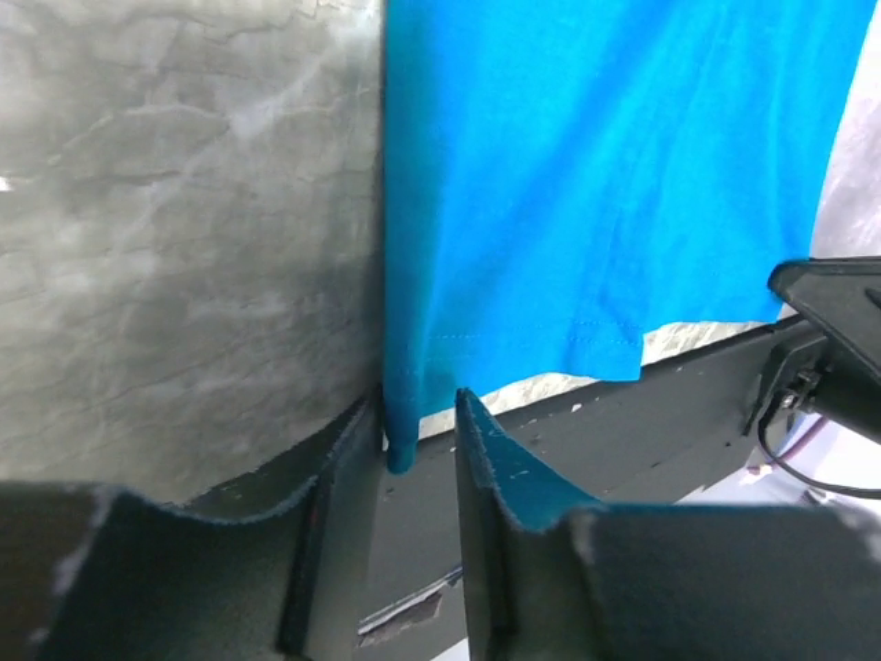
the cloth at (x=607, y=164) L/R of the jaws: Right.
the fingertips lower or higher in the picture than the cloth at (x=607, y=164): Lower.
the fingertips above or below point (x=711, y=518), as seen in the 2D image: Above.
